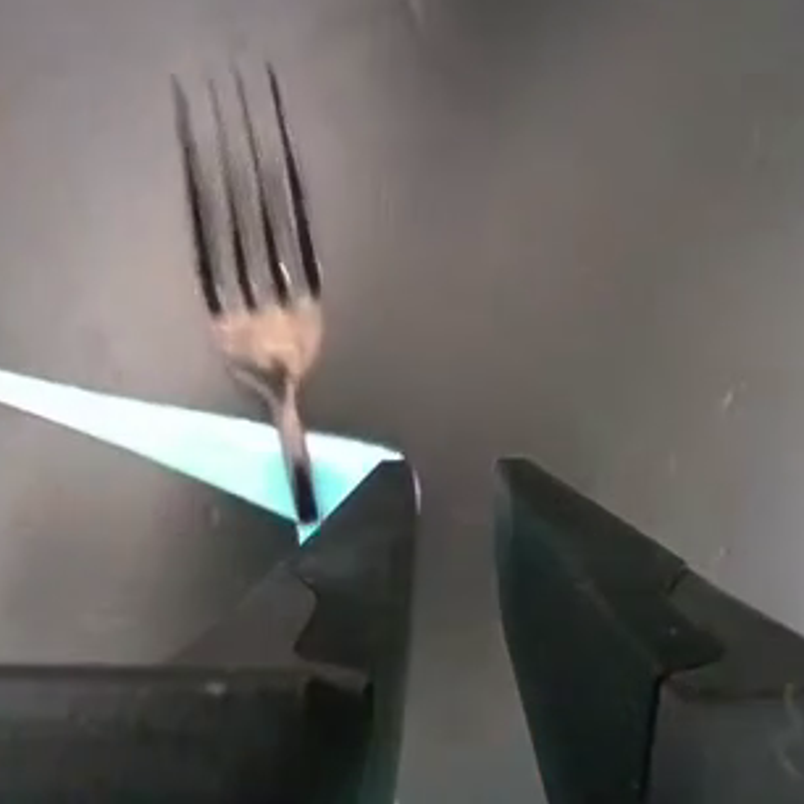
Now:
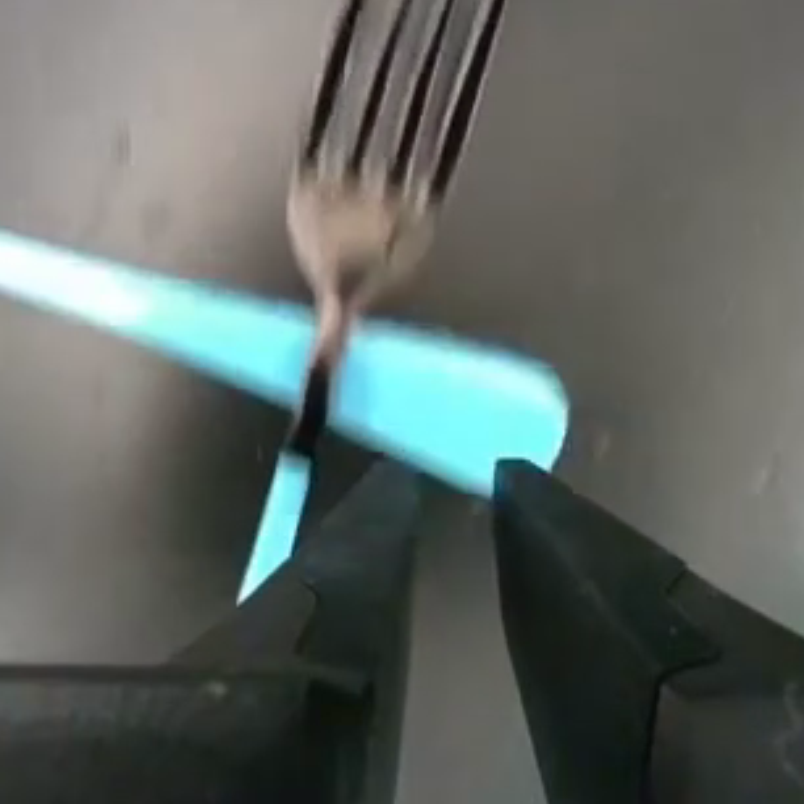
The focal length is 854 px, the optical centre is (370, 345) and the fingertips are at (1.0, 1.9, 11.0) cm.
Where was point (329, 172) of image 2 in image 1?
[231, 303]
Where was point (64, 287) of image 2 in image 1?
[37, 397]
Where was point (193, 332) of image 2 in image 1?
[143, 428]
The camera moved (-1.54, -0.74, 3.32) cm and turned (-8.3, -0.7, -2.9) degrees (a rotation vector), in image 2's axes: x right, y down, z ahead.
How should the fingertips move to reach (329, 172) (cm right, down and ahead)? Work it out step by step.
Match in image 1: (231, 303)
Lens distortion: small
Without the rotation = (231, 303) rotated by (8.3, 0.7, 2.9) degrees = (245, 171)
Shift in x = 245 − 329 = -84 px
Pixels from centre = 245 − 370 = -125 px
Depth = (focal length × move right − pixels from centre × move ahead) / shift = (854 × (-1.54) − (-125) × 3.32) / (-84) = (-1315.16 − (-415)) / (-84) = -900.16 / (-84) = 10.7 cm
Right of the camera = (x − centre x) × depth / focal length = (329 − 370) × 10.7 / 854 = -0.5 cm
Down from the camera = (y − centre y) × depth / focal length = (172 − 345) × 10.7 / 854 = -2.2 cm
Offset = (right, down, depth) − fingertips = (-0.5, -2.2, 10.7) − (1.0, 1.9, 11.0) = (-1.5, -4.1, -0.3) cm
Is that point where the fingertips would close? no
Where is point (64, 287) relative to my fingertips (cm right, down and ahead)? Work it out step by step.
Match in image 1: (37, 397)
Lens distortion: small
Without the rotation = (37, 397) rotated by (8.3, 0.7, 2.9) degrees = (49, 256)
Shift in y = 256 − 287 = -31 px
Pixels from centre = 256 − 345 = -89 px
Depth = (focal length × move down − pixels from centre × move ahead) / shift = (854 × (-0.74) − (-89) × 3.32) / (-31) = (-631.96 − (-295.48)) / (-31) = -336.48 / (-31) = 10.9 cm
Right of the camera = (x − centre x) × depth / focal length = (64 − 370) × 10.9 / 854 = -3.9 cm
Down from the camera = (y − centre y) × depth / focal length = (287 − 345) × 10.9 / 854 = -0.7 cm
Offset = (right, down, depth) − fingertips = (-3.9, -0.7, 10.9) − (1.0, 1.9, 11.0) = (-4.9, -2.6, -0.1) cm
Is that point where the fingertips would close? no
